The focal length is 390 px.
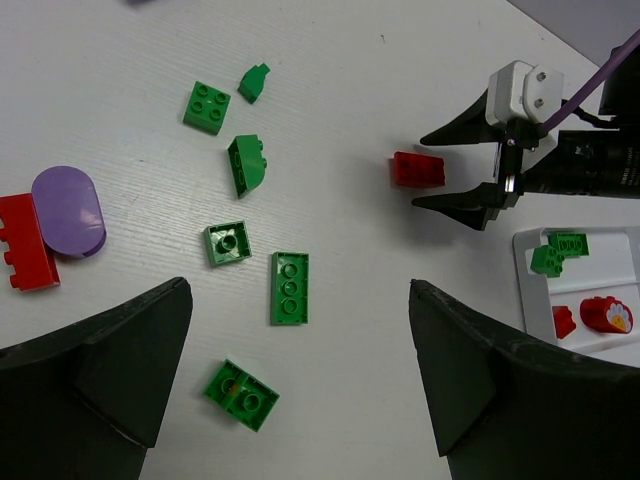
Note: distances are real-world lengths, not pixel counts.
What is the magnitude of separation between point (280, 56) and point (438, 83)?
0.206 meters

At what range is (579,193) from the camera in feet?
1.116

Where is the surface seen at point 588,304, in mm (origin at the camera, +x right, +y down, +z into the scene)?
(374, 82, 527)

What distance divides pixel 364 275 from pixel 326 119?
0.541 ft

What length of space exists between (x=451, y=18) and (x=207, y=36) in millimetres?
327

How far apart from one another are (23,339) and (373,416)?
303 mm

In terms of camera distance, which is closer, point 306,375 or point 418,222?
point 306,375

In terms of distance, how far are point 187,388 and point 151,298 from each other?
0.747 feet

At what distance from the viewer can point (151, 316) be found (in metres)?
0.114

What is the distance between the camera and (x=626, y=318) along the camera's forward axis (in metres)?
0.519

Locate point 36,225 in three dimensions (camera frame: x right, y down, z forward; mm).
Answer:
(-186, -12, 261)

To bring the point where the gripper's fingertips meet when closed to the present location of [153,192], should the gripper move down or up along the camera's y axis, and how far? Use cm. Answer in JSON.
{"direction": "up", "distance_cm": 5.9}

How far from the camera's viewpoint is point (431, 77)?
1.559ft

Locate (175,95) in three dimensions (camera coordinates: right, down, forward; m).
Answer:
(-0.120, -0.130, 0.343)

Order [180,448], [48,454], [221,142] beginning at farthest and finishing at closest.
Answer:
[221,142]
[180,448]
[48,454]

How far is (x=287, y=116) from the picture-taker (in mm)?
386

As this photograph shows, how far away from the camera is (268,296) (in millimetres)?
354

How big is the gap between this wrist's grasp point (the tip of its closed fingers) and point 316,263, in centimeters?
23.0

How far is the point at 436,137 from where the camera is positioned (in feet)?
1.369

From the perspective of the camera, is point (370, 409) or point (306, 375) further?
point (370, 409)

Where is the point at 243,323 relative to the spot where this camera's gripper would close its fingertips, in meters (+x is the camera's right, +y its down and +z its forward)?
(-0.055, 0.053, 0.192)

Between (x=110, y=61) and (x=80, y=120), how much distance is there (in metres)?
0.058

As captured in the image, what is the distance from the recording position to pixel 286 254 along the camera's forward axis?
0.357 m

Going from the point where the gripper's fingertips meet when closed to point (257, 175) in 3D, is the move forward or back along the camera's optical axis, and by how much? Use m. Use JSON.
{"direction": "forward", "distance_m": 0.183}

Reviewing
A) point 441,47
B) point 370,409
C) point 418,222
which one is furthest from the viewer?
point 441,47

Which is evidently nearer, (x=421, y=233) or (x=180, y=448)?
(x=180, y=448)

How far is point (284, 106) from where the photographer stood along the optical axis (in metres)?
0.386
